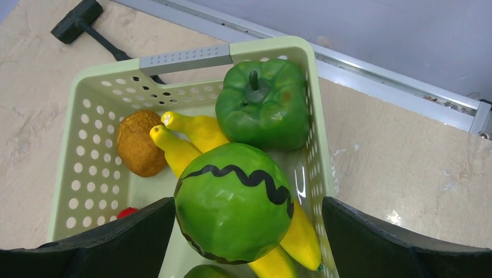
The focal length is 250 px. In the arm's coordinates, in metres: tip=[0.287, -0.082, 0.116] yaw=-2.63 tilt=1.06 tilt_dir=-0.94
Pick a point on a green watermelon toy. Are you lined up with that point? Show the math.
Green watermelon toy: pixel (235, 202)
Going straight down, the gripper lands at: (246, 204)
Error right in the picture ≈ -0.004 m
Error up in the picture ≈ 0.000 m
Picture right, in the arm's axes = (cos(yaw), sin(yaw)) = (cos(-2.63), sin(-2.63)) = (-0.872, -0.490)
Picture up, in the arm's axes = (-sin(yaw), cos(yaw)) = (0.490, -0.872)
Move = error right × picture right + error up × picture up = -0.004 × (-0.872, -0.490) + 0.000 × (0.490, -0.872) = (0.003, 0.002) m
Target = tip + move = (0.287, -0.082) + (0.003, 0.002) = (0.290, -0.080) m
Length of the move = √(0.003² + 0.002²) = 0.004 m
Lined up (within 0.02 m)? 0.004 < 0.02, so yes
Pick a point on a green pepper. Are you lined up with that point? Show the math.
Green pepper: pixel (264, 104)
Going straight down, the gripper lands at: (246, 204)
Error right in the picture ≈ 0.010 m
Error up in the picture ≈ 0.069 m
Picture right, in the arm's axes = (cos(yaw), sin(yaw)) = (cos(-2.63), sin(-2.63)) = (-0.872, -0.490)
Picture up, in the arm's axes = (-sin(yaw), cos(yaw)) = (0.490, -0.872)
Move = error right × picture right + error up × picture up = 0.010 × (-0.872, -0.490) + 0.069 × (0.490, -0.872) = (0.025, -0.065) m
Target = tip + move = (0.287, -0.082) + (0.025, -0.065) = (0.312, -0.147) m
Length of the move = √(0.025² + (-0.065)²) = 0.070 m
Lined up (within 0.02 m)? 0.070 ≥ 0.02, so no
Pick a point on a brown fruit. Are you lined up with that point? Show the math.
Brown fruit: pixel (140, 145)
Going straight down, the gripper lands at: (246, 204)
Error right in the picture ≈ -0.112 m
Error up in the picture ≈ 0.060 m
Picture right, in the arm's axes = (cos(yaw), sin(yaw)) = (cos(-2.63), sin(-2.63)) = (-0.872, -0.490)
Picture up, in the arm's axes = (-sin(yaw), cos(yaw)) = (0.490, -0.872)
Move = error right × picture right + error up × picture up = -0.112 × (-0.872, -0.490) + 0.060 × (0.490, -0.872) = (0.127, 0.003) m
Target = tip + move = (0.287, -0.082) + (0.127, 0.003) = (0.414, -0.079) m
Length of the move = √(0.127² + 0.003²) = 0.127 m
Lined up (within 0.02 m)? 0.127 ≥ 0.02, so no
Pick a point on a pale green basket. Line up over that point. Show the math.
Pale green basket: pixel (185, 58)
Going straight down, the gripper lands at: (246, 204)
Error right in the picture ≈ -0.053 m
Error up in the picture ≈ 0.119 m
Picture right, in the arm's axes = (cos(yaw), sin(yaw)) = (cos(-2.63), sin(-2.63)) = (-0.872, -0.490)
Picture up, in the arm's axes = (-sin(yaw), cos(yaw)) = (0.490, -0.872)
Move = error right × picture right + error up × picture up = -0.053 × (-0.872, -0.490) + 0.119 × (0.490, -0.872) = (0.105, -0.078) m
Target = tip + move = (0.287, -0.082) + (0.105, -0.078) = (0.392, -0.160) m
Length of the move = √(0.105² + (-0.078)²) = 0.131 m
Lined up before the move (within 0.02 m)? 0.131 ≥ 0.02, so no
